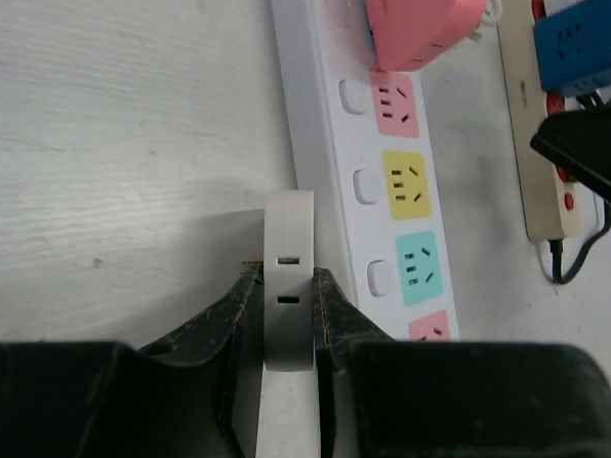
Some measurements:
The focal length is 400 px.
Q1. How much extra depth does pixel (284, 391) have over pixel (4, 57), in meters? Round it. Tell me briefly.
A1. That's about 0.05 metres.

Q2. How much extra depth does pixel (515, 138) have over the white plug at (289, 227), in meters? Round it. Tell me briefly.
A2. That's about 0.23 metres.

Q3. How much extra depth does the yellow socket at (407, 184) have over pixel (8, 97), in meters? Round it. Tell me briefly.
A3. That's about 0.07 metres.

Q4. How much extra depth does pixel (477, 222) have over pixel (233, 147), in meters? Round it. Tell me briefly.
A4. That's about 0.13 metres.

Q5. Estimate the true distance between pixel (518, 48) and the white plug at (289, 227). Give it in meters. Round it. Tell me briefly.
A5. My estimate is 0.33 metres.

